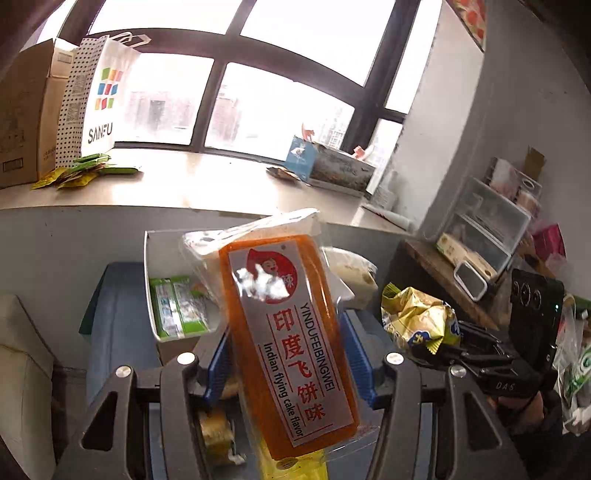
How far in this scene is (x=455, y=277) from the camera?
0.595 m

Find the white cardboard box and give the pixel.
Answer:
(147, 265)

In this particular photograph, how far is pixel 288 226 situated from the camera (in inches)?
4.99

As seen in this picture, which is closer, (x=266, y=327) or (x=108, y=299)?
(x=266, y=327)

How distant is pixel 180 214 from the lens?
0.391 metres

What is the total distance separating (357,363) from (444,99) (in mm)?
991

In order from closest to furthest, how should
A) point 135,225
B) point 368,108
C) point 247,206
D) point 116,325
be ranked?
point 116,325
point 135,225
point 247,206
point 368,108

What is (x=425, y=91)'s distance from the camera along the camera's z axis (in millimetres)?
635

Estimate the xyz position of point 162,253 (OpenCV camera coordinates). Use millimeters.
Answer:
(-220, -4, 343)

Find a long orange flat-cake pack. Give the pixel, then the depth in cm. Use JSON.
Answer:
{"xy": [287, 332], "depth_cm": 10.4}

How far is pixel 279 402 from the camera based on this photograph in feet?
0.315

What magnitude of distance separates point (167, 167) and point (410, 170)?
861mm

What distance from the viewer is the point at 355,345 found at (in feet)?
0.300

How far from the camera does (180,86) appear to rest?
24.31 inches

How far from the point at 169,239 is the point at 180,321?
136 millimetres

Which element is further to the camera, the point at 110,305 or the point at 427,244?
the point at 427,244

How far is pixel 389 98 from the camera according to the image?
0.866 metres

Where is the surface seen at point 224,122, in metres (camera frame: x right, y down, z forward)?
(-0.278, -0.551, 0.794)

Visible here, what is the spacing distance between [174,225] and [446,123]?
3.067 ft
